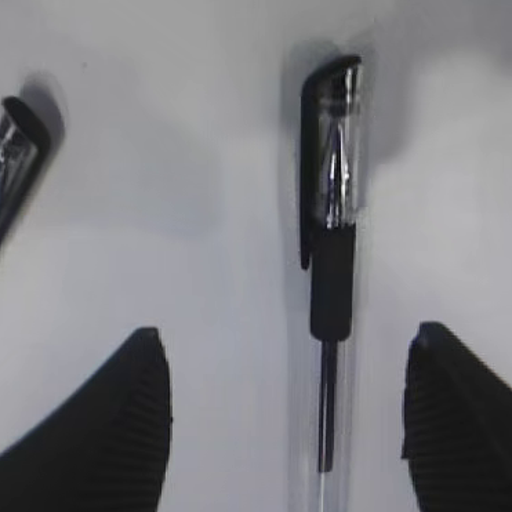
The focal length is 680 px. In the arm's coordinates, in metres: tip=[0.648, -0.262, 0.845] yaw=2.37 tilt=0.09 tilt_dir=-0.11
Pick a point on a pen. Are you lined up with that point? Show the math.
Pen: at (14, 152)
Spot straight below the gripper: (292, 222)
Error right in the image ≈ -0.062 m
Error up in the image ≈ 0.016 m
Image right, in the arm's axes = (cos(yaw), sin(yaw)) = (cos(2.37), sin(2.37)) = (-0.717, 0.697)
Image up, in the arm's axes = (-sin(yaw), cos(yaw)) = (-0.697, -0.717)
Move = error right × image right + error up × image up = -0.062 × (-0.717, 0.697) + 0.016 × (-0.697, -0.717) = (0.033, -0.055) m
New position = tip + move = (0.648, -0.262) + (0.033, -0.055) = (0.681, -0.317) m
Distance to move = √(0.033² + (-0.055)²) = 0.064 m
Lined up (within 0.02 m)? 0.064 ≥ 0.02, so no
